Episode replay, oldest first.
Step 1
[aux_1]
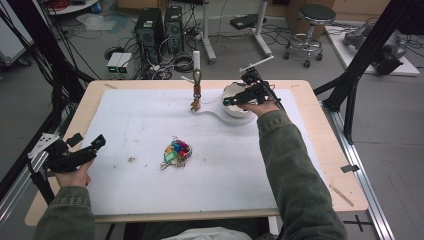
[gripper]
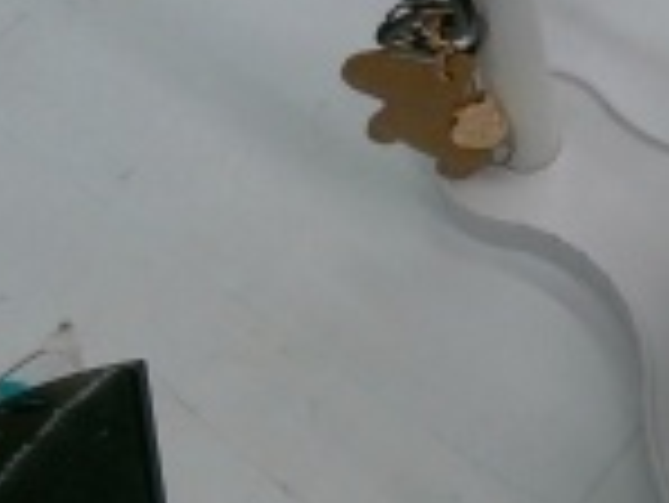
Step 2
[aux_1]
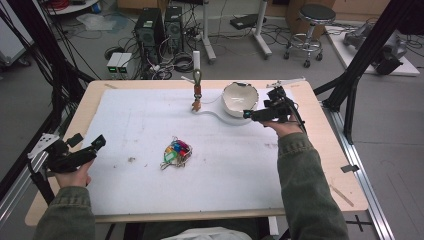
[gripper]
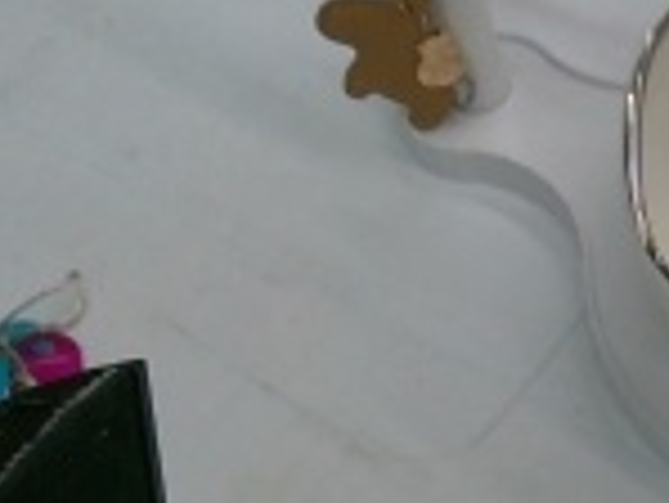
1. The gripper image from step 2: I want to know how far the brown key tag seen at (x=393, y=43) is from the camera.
Approx. 0.308 metres.
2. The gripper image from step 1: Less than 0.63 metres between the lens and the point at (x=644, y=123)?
Yep.
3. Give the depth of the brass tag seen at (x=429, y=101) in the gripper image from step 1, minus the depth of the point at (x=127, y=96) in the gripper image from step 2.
-0.155 metres.
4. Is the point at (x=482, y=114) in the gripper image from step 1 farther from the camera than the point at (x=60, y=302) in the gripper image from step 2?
Nope.
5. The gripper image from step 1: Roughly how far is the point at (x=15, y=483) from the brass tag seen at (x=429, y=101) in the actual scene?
Approx. 0.205 metres.
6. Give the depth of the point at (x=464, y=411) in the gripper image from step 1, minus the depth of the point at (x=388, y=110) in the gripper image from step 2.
-0.096 metres.
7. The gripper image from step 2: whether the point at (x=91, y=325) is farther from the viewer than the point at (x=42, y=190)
Nope.
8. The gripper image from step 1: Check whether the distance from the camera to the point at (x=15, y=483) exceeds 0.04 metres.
Yep.
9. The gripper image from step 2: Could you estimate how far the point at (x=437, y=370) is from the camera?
Approx. 0.291 metres.
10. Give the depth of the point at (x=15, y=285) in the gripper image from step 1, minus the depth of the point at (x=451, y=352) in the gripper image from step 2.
0.048 metres.
